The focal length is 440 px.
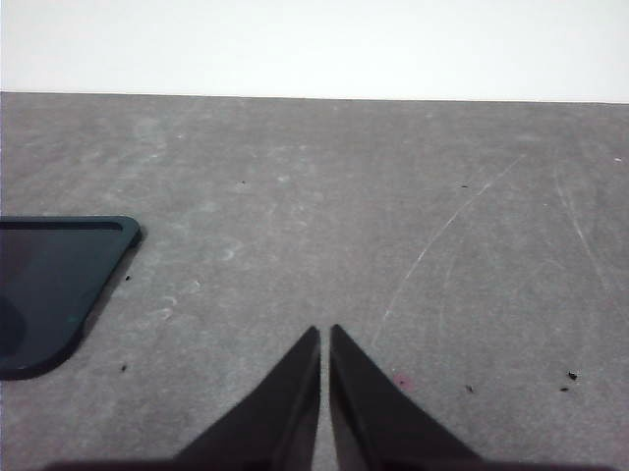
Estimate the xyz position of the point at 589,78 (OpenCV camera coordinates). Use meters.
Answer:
(0.404, -0.236, 0.673)

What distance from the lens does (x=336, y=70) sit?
0.668m

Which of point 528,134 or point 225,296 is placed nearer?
point 225,296

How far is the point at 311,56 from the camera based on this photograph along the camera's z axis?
658 millimetres

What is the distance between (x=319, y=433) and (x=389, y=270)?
0.472 feet

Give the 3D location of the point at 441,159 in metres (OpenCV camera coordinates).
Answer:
(0.137, -0.086, 0.510)

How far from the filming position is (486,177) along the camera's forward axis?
18.61 inches

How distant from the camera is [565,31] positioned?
25.07 inches

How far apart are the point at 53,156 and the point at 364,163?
0.346 m

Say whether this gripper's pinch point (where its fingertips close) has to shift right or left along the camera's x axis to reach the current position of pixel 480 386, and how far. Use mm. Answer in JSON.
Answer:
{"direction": "right", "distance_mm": 88}

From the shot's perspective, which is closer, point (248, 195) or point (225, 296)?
point (225, 296)

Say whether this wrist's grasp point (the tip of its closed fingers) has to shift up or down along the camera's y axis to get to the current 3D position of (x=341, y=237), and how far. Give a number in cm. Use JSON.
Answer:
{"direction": "up", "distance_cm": 2.6}

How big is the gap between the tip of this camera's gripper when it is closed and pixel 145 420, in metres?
0.155

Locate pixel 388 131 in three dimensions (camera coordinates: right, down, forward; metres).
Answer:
(0.087, -0.134, 0.580)

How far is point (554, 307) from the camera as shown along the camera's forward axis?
0.306m

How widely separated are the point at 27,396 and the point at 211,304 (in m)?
0.112

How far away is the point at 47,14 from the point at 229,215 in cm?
48.3

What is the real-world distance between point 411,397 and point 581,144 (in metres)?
0.458

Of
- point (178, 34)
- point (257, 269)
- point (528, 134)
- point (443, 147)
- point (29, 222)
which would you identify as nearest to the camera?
point (257, 269)

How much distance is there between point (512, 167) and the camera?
0.495 meters

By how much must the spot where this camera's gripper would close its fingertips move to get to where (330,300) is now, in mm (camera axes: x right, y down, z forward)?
(5, 17, 184)

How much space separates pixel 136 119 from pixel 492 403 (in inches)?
21.93

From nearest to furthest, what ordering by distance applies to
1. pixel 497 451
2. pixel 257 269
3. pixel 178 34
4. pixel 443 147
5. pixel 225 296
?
1. pixel 497 451
2. pixel 225 296
3. pixel 257 269
4. pixel 443 147
5. pixel 178 34

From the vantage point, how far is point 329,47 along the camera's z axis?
25.64 inches

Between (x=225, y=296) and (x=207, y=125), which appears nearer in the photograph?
(x=225, y=296)

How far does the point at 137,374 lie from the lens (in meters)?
0.253

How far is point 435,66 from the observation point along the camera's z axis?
665 mm
